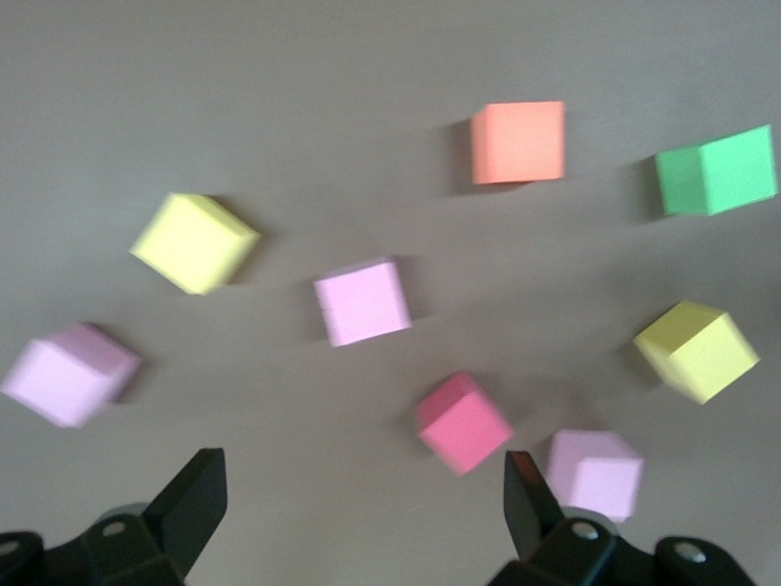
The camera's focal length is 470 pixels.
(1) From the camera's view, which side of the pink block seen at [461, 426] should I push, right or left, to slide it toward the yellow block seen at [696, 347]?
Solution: Left.
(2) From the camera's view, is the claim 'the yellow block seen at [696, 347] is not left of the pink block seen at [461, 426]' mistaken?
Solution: No.
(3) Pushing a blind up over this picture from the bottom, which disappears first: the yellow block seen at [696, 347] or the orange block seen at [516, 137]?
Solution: The yellow block.
